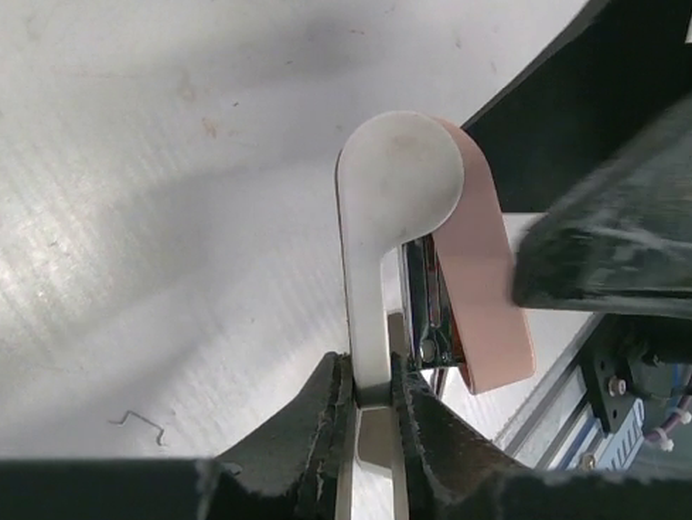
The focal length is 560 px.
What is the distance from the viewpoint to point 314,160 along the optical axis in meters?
0.21

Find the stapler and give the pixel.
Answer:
[394,193]

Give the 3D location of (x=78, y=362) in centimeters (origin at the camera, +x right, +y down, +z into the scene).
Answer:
(-7.2, 2.8, 15.2)

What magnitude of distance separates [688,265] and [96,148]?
0.484 ft

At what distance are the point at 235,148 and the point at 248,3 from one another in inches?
1.97

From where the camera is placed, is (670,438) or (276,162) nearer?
(276,162)

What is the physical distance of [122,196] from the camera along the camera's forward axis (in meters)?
0.16

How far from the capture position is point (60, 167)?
0.15m

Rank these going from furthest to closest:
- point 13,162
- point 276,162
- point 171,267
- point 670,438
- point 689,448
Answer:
point 689,448, point 670,438, point 276,162, point 171,267, point 13,162

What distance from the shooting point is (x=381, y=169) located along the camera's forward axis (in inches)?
4.45

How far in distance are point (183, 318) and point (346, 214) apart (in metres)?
0.08

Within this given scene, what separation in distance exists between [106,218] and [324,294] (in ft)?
0.27

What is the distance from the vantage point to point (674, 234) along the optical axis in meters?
0.09

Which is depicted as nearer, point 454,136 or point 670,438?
point 454,136

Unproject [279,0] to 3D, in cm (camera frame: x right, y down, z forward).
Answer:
(-2.3, -9.1, 20.2)

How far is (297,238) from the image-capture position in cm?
20.2

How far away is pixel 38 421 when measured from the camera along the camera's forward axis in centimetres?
14.4

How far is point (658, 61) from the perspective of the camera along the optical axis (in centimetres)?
14.8
